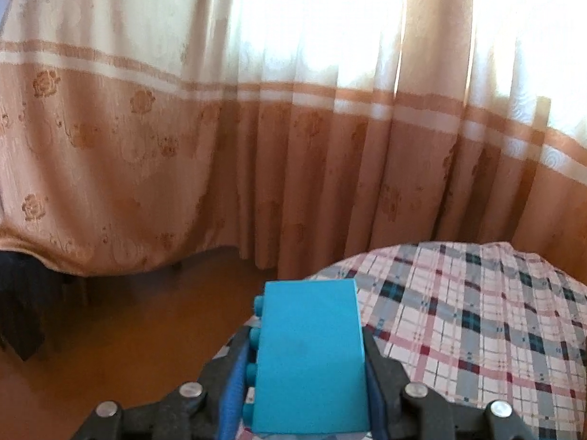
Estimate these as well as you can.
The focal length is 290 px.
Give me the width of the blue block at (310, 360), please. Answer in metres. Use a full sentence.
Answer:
The real-world width of the blue block at (310, 360) is close to 0.038 m.
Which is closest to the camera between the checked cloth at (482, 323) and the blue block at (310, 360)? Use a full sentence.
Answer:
Out of the checked cloth at (482, 323) and the blue block at (310, 360), closest to the camera is the blue block.
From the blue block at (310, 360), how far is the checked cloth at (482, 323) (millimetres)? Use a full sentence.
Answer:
The blue block at (310, 360) and the checked cloth at (482, 323) sit about 211 mm from each other.
